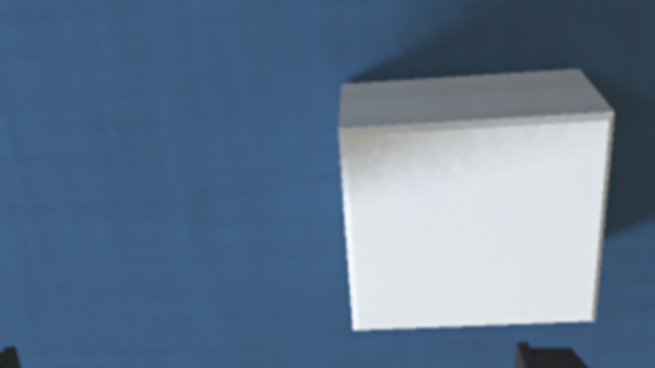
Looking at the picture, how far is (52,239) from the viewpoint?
0.153 m

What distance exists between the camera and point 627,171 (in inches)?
5.61

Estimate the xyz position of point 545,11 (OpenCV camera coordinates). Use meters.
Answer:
(0.036, -0.028, 0.131)

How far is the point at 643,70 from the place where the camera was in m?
0.134

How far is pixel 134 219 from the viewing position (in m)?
0.150

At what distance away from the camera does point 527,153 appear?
0.384 ft

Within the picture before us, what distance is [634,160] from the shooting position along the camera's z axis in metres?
0.141

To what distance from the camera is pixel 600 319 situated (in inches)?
6.15

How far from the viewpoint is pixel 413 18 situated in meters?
0.132

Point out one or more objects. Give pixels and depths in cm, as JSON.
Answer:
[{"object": "block", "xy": [474, 198], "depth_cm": 12.1}]

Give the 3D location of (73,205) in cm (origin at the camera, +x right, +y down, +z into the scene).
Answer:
(-4.8, 0.4, 15.0)
